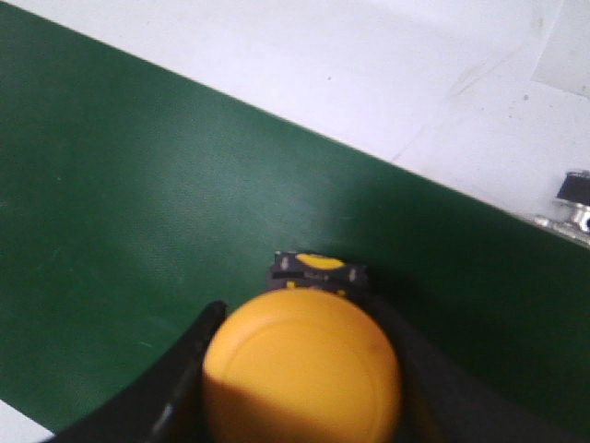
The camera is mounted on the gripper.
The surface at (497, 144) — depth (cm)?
21 centimeters

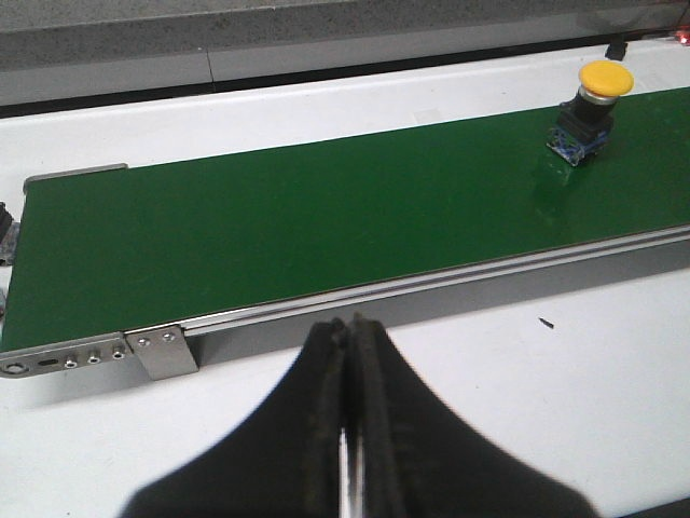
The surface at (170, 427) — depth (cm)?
37 centimeters

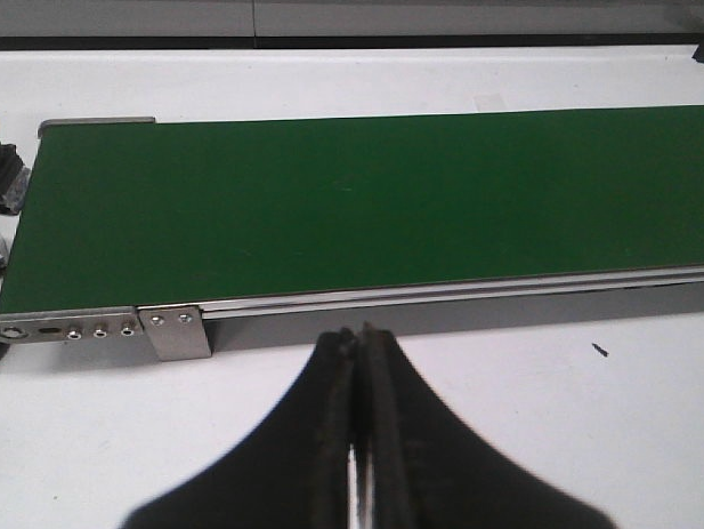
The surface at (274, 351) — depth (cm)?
39 centimeters

